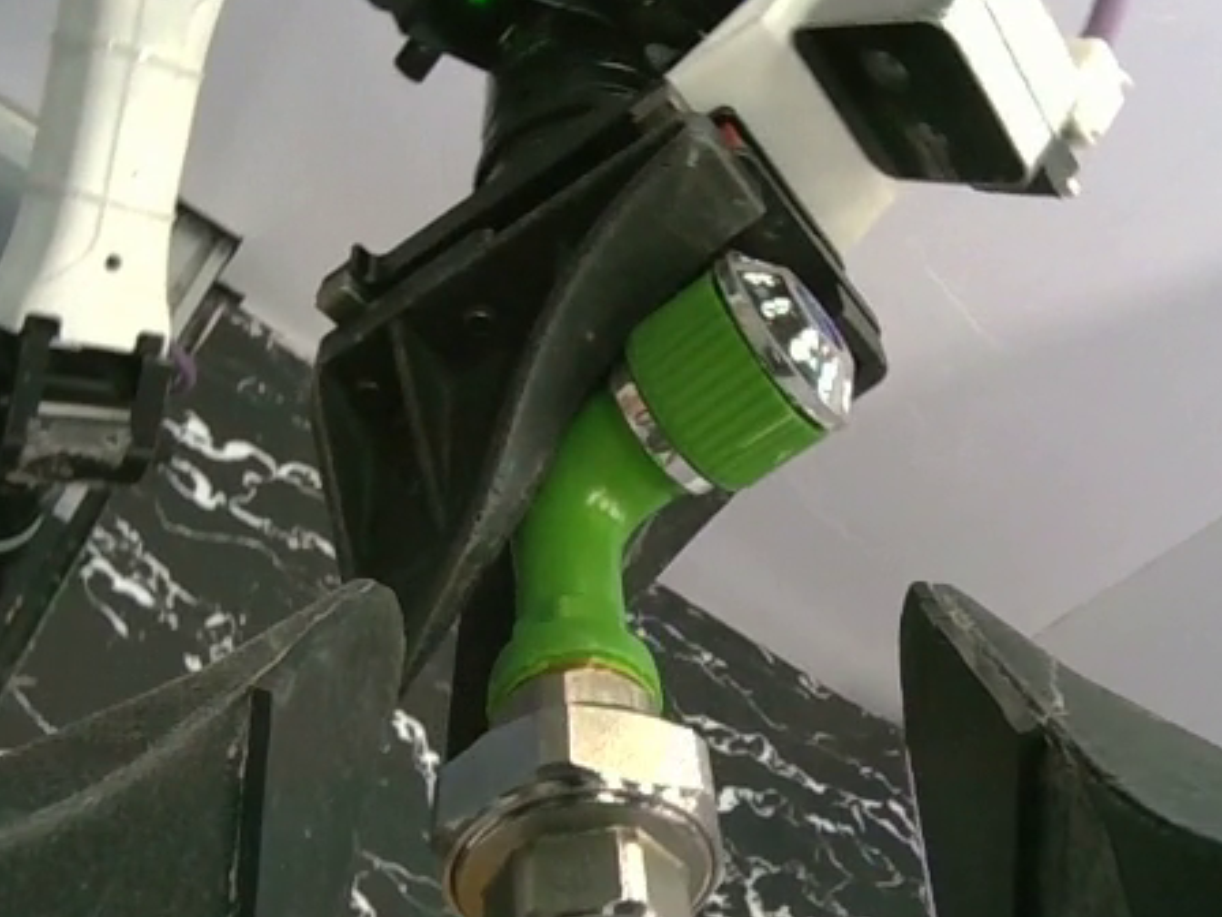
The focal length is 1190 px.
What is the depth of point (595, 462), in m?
0.216
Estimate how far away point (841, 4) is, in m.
0.223
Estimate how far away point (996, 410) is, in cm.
92.4
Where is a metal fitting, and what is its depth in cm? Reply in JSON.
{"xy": [579, 798], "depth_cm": 15.3}
